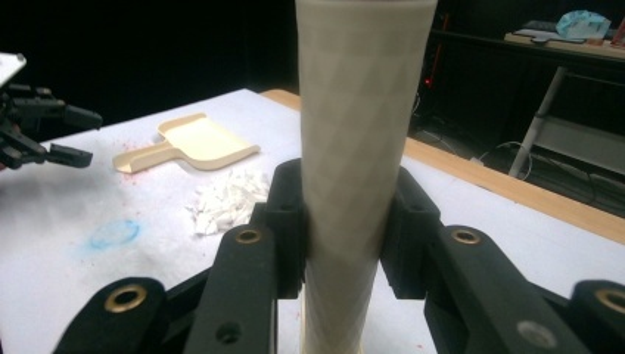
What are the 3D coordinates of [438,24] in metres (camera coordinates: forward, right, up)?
(1.855, 0.737, 0.887)

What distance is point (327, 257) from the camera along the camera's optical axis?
8.7 centimetres

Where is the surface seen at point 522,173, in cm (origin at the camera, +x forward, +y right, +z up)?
(151.0, 99.9, 1.6)

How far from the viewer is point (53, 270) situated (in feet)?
1.014

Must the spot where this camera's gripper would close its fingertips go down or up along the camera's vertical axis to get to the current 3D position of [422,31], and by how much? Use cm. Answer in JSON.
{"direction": "up", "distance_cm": 3.4}

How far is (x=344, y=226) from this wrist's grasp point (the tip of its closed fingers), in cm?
3.3

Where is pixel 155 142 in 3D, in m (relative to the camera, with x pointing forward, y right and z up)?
(0.528, -0.258, 0.057)

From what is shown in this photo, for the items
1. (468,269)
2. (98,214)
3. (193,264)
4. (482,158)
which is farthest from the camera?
(482,158)

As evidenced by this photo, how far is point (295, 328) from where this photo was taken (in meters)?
0.260

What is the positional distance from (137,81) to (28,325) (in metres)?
1.026

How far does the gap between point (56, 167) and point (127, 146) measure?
96mm

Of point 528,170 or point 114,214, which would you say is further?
point 528,170

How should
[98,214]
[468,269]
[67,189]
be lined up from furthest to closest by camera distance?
1. [67,189]
2. [98,214]
3. [468,269]

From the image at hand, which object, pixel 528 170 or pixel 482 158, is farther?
pixel 482 158

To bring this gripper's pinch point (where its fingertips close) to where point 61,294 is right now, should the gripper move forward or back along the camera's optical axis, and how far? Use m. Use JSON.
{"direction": "forward", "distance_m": 0.176}

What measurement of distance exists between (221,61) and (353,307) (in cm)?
138.3

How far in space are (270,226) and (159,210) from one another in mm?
356

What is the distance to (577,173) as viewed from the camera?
1.675 metres

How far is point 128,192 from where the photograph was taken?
414mm

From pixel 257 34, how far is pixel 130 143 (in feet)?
3.540

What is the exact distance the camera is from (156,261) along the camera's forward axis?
0.321 metres

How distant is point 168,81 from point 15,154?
93.2 cm

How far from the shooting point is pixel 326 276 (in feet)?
0.300

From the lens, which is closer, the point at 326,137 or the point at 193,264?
the point at 326,137

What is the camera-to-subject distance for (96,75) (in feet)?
3.305

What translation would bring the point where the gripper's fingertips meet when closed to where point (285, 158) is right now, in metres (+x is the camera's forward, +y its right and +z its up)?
(0.385, -0.050, 0.035)

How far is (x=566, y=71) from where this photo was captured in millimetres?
1295
